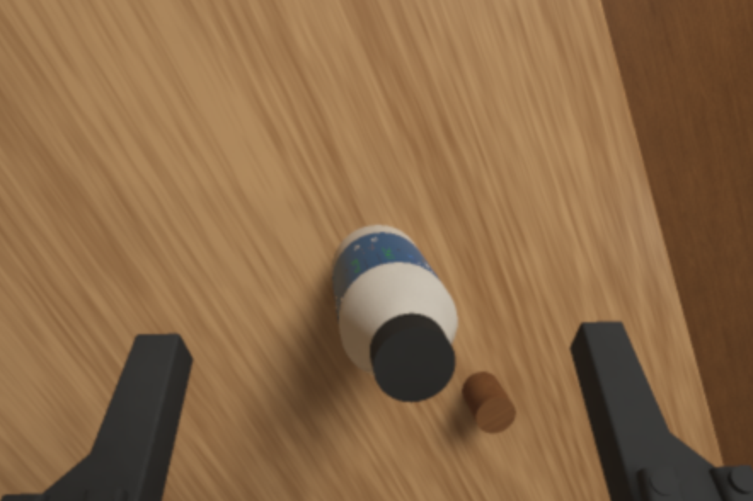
(1) distance from fingertips to the point at (554, 50), in centimeters? Roughly is fine. Spell it out.
Solution: twenty-one centimetres
(2) What's the distance from my viewpoint to the cylinder, in centimeters? Roughly is fine. Spell it out.
Solution: thirty-one centimetres
(3) How far apart are the fingertips and the bottle, in centimeters? Roughly is fine. Spell it out.
Solution: eight centimetres
(4) Does the direction the gripper faces take it within 2.5 centimetres of the point at (392, 106)? Answer yes or no.
Solution: no
(5) To grab the cylinder, do I steer left or right?
Solution: right
(6) State the lateral offset of the point at (677, 365) with respect to the gripper tips. Measure in centimeters. Roughly is fine. Spell it out.
Solution: right eighteen centimetres
